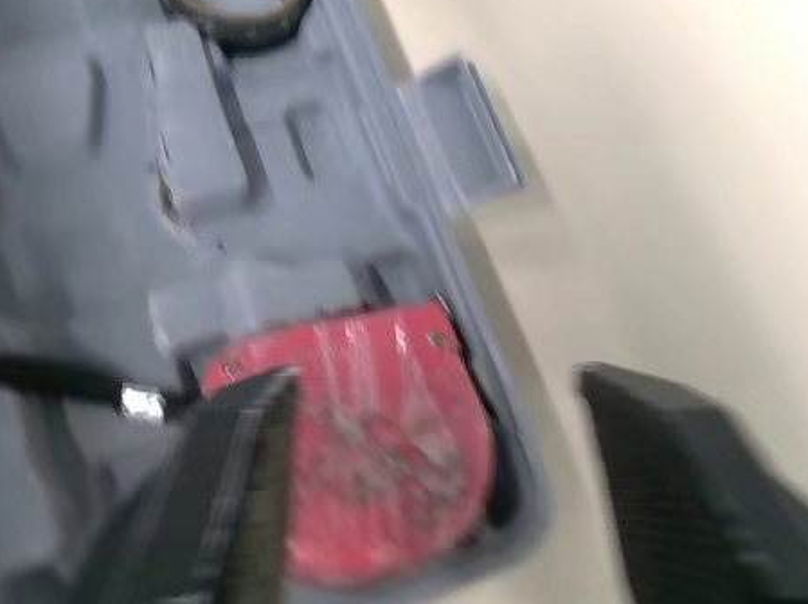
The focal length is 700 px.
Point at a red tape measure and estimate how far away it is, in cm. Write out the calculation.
Location: (351, 446)
Edge pixels: (315, 319), (410, 570)
Apparent size = sqrt((410 - 315)**2 + (570 - 319)**2) = 268 px
True size ~ 5.7 cm
Distance = focal length * true size / apparent size = 700 * 5.7 / 268 = 14.9 cm
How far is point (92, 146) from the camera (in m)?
0.172
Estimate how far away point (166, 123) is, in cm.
17.1
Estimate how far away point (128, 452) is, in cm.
15.2
